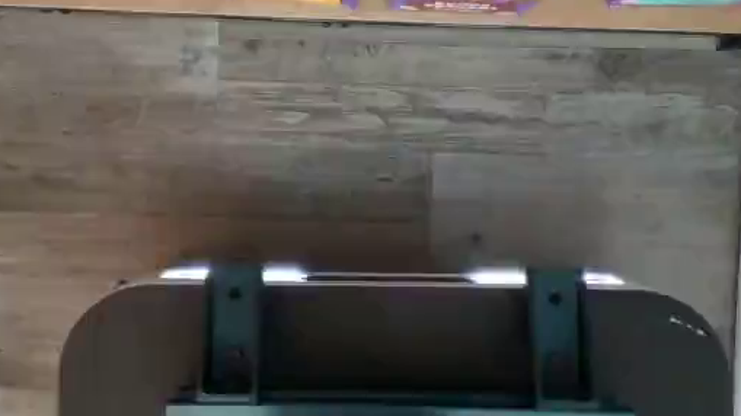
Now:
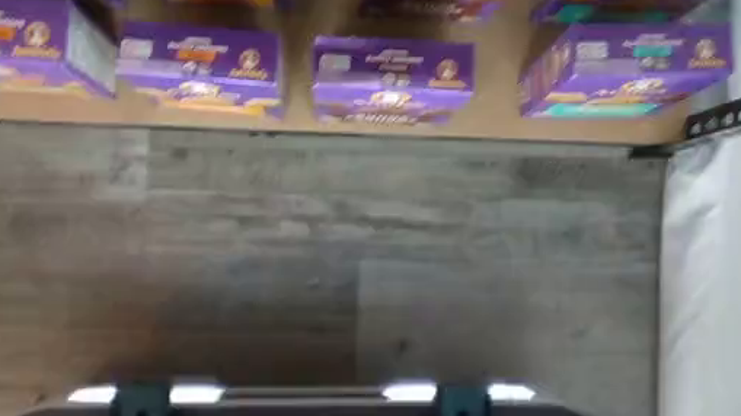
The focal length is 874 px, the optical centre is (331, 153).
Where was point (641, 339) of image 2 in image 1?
[721, 234]
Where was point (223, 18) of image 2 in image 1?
out of view
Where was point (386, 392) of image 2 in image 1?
[471, 276]
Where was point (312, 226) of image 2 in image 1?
[385, 118]
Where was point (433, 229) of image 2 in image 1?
[508, 122]
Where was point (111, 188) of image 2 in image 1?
[183, 79]
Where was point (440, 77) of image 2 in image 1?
out of view
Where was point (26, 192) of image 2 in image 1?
[100, 83]
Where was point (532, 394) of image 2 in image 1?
[621, 282]
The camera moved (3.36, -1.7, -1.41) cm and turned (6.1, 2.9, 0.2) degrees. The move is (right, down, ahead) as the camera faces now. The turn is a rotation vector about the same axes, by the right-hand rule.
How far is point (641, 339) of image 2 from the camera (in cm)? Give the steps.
Match in image 1: (721, 234)
Lens distortion: small
Without the rotation = (721, 234) rotated by (-6.1, -2.9, -0.2) degrees = (675, 325)
Parallax in x = 675 - 641 = 34 px
Pixels from centre = 675 - 331 = 344 px
Depth = (focal length × move right - pixels from centre × move ahead) / parallax = (874 × 3.36 - 344 × (-1.41)) / 34 = (2936.64 - (-485.04)) / 34 = 3421.68 / 34 = 100.6 cm
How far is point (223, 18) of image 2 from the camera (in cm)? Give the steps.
Match in image 1: out of view, so can't triangulate
Depth by eye ≈ 97.2 cm
